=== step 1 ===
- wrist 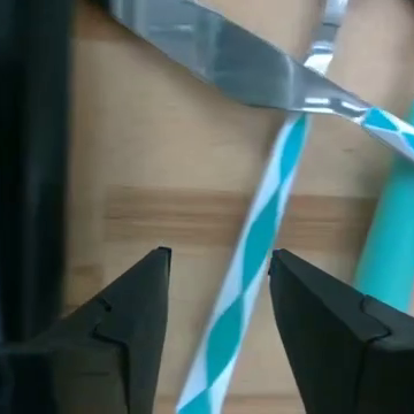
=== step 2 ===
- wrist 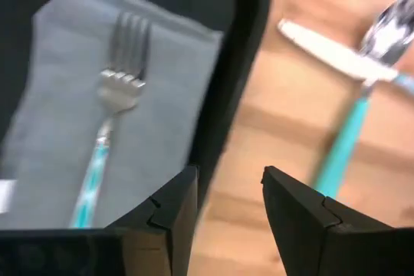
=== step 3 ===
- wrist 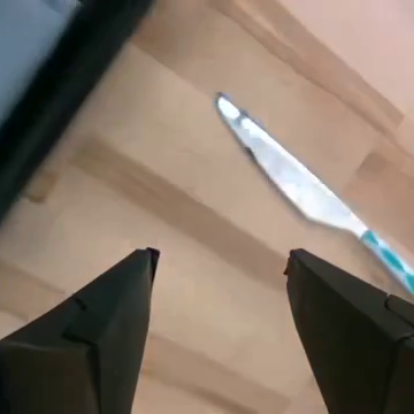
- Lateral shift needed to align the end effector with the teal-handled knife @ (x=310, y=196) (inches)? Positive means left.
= -2.1
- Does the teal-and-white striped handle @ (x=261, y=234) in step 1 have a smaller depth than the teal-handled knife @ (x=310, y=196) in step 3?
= Yep.
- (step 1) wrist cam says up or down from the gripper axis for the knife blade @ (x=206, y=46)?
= up
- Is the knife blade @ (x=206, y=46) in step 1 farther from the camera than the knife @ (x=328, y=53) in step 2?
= Nope.
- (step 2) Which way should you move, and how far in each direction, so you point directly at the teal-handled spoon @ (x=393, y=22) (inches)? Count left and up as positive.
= (-5.2, 2.8)
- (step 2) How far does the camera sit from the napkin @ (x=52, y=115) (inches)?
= 6.9
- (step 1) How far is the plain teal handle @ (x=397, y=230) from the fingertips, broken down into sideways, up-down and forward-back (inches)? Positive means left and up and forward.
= (-2.0, 0.4, 0.2)
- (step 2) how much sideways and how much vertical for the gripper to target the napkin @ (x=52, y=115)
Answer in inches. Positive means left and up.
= (4.8, 0.4)
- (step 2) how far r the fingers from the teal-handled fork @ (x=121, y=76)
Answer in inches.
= 4.7
